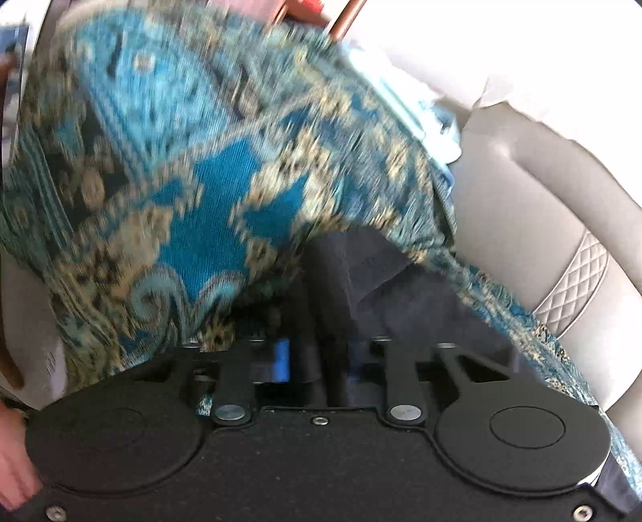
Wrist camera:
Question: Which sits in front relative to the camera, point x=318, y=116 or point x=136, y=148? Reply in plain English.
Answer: Looking at point x=318, y=116 and point x=136, y=148, the camera sits closer to point x=136, y=148.

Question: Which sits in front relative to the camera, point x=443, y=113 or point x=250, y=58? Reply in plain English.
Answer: Looking at point x=443, y=113 and point x=250, y=58, the camera sits closer to point x=250, y=58.

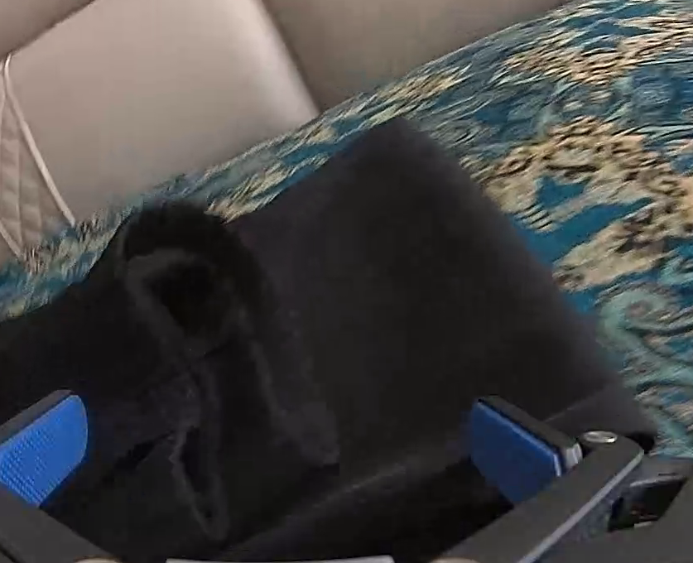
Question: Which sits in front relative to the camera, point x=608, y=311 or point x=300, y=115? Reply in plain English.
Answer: Looking at point x=608, y=311 and point x=300, y=115, the camera sits closer to point x=608, y=311.

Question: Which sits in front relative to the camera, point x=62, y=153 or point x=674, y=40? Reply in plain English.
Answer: Looking at point x=62, y=153 and point x=674, y=40, the camera sits closer to point x=674, y=40.

